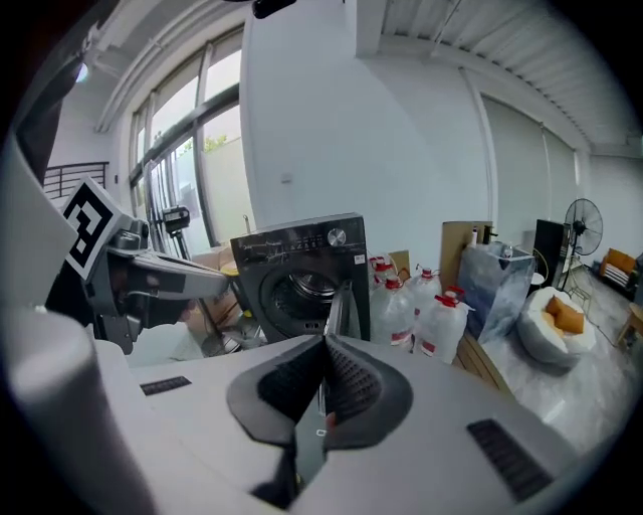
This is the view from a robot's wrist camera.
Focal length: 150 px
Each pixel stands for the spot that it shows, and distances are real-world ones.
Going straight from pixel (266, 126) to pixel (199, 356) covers 2.204 meters.
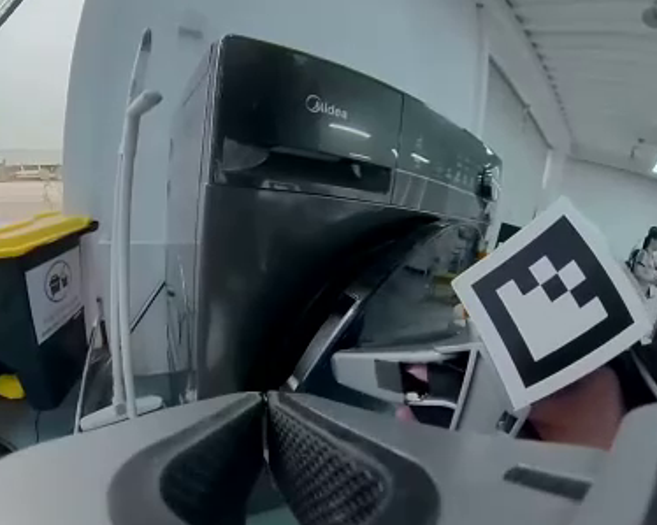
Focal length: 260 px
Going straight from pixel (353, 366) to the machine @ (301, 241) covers 0.140 meters.
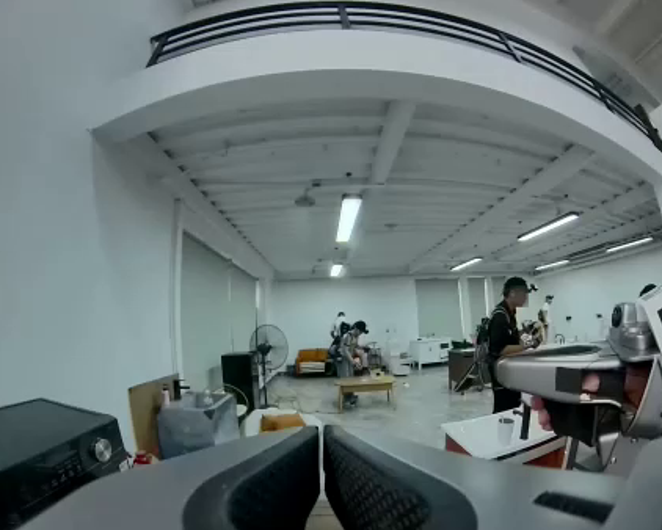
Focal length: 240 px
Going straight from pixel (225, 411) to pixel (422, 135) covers 3.009 meters.
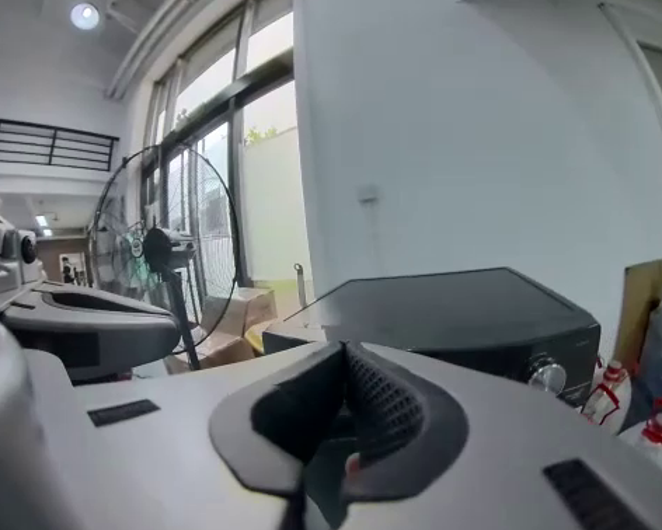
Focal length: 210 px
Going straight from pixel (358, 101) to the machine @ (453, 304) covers 1.200 meters.
